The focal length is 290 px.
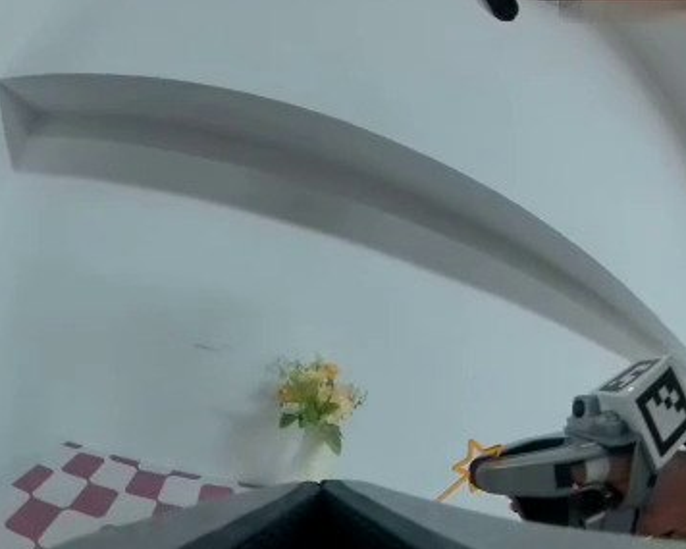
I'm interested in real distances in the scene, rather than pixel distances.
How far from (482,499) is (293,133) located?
106.7 centimetres

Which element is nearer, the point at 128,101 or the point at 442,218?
the point at 128,101

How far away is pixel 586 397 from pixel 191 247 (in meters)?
0.651

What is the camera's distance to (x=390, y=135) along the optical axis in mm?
518

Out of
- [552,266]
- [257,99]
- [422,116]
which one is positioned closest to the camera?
[257,99]

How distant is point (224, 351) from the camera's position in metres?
0.539

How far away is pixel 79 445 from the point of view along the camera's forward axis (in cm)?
41.6

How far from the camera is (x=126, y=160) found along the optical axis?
537mm

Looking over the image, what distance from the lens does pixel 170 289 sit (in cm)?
52.8

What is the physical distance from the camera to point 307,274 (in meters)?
0.607

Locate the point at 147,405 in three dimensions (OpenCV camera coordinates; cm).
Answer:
(-40.4, 25.2, 47.8)

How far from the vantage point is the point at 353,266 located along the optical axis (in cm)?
63.7

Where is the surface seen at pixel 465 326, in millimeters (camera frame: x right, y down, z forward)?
(309, 122, 700)

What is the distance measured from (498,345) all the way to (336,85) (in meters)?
0.710

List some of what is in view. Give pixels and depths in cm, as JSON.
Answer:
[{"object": "yellow star", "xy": [474, 463], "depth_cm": 19.9}]

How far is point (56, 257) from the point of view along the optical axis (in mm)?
469

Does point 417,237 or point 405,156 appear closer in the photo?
point 405,156

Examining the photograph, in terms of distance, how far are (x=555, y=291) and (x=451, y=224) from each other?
434 millimetres
